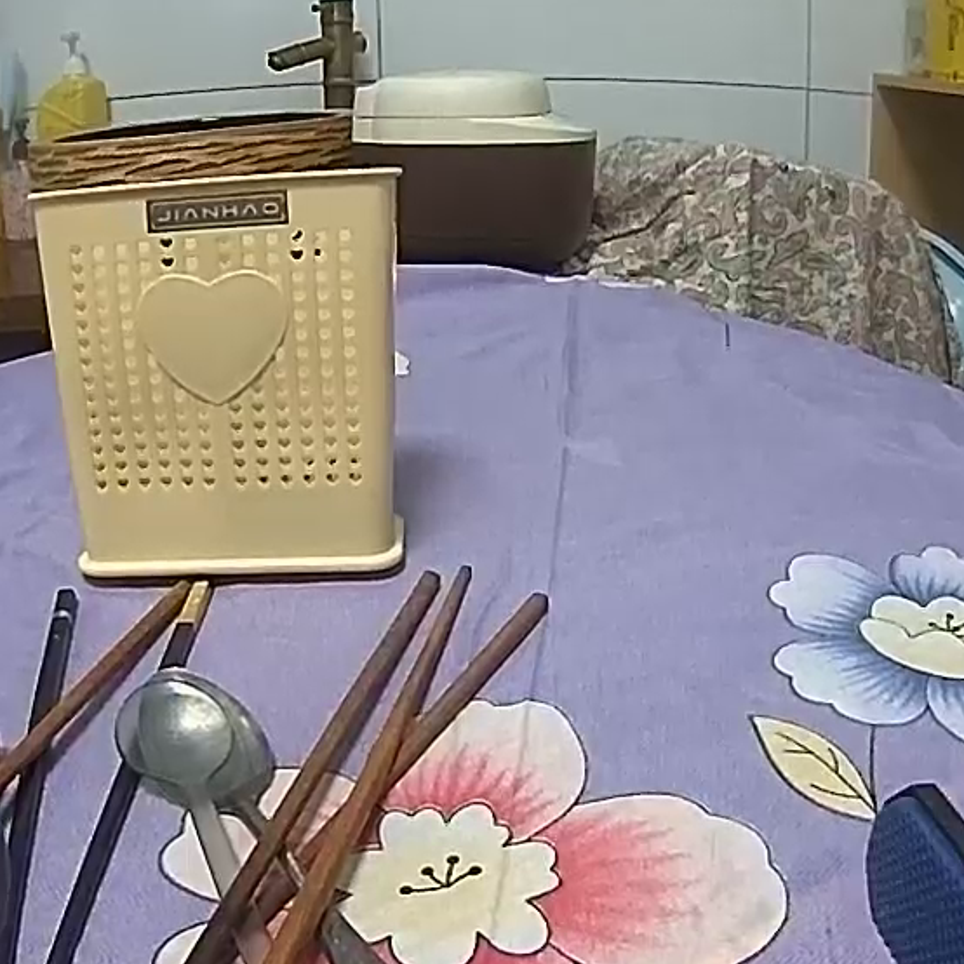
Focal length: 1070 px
Is the cream perforated utensil holder's width under 23 cm? (yes/no) Yes.
Tell me how far into the scene the metal spoon at pixel (174, 733) sits, measured from the camera. Answer in cm. 30.5
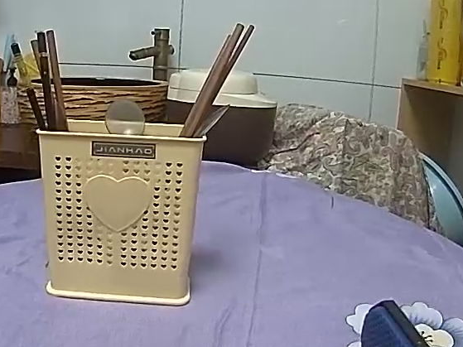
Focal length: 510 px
Is the basket at pixel (122, 197)'s width under 19 cm? (yes/no) Yes.
Tell me how far into the scene the basket at pixel (122, 197) sits, measured from the camera. Answer in cm. 43.9
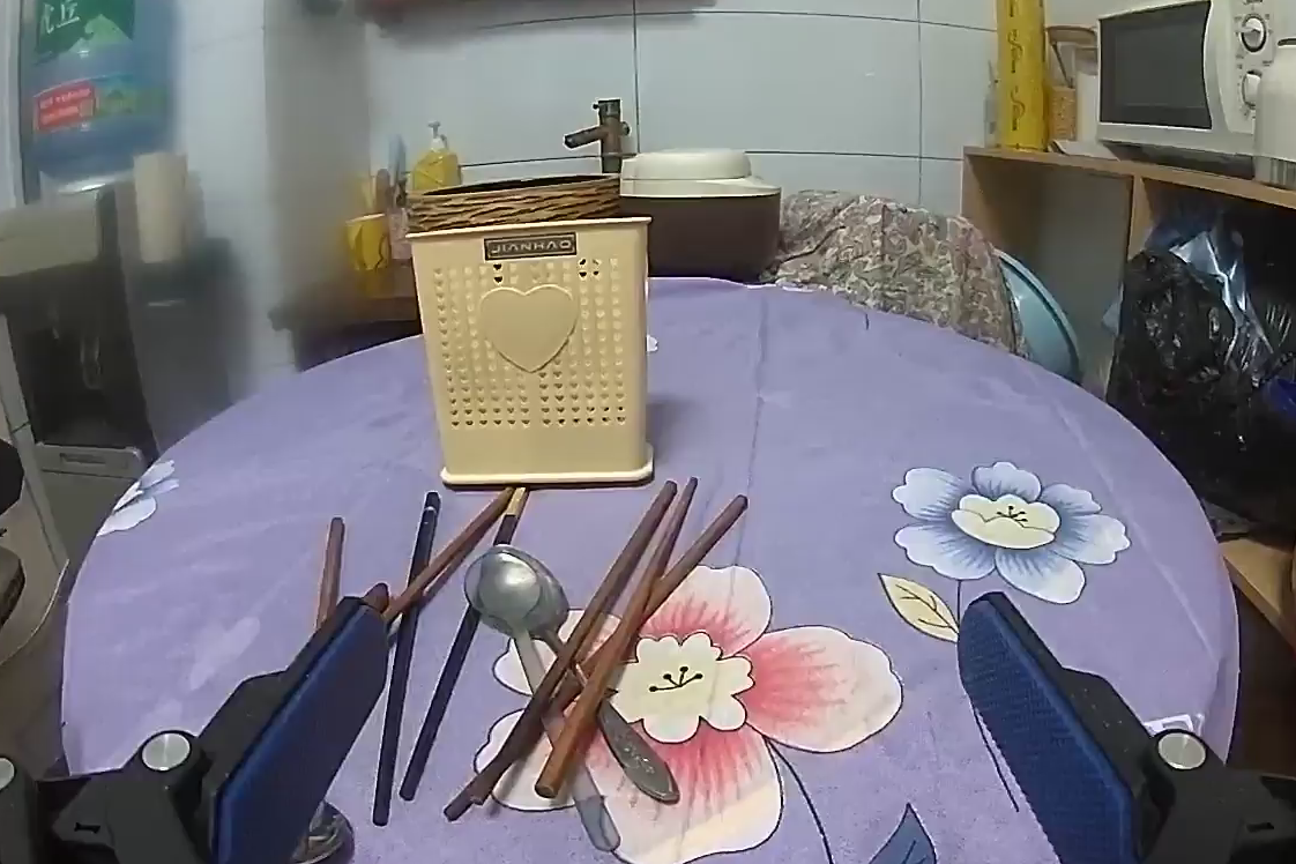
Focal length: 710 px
Tell me how far into the scene the cream perforated utensil holder sits, measured from the camera. Answer in cm. 39.8
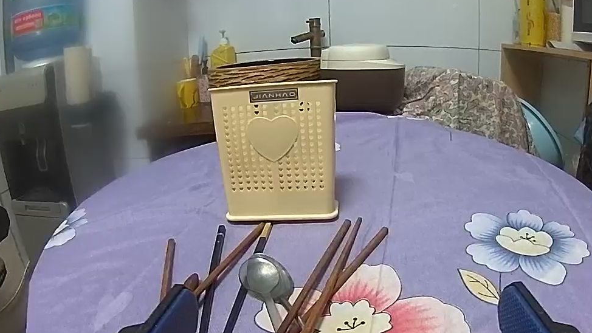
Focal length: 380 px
Tell me how far into the scene the metal spoon at pixel (259, 274) sits, measured from the camera. Answer in cm. 31.1
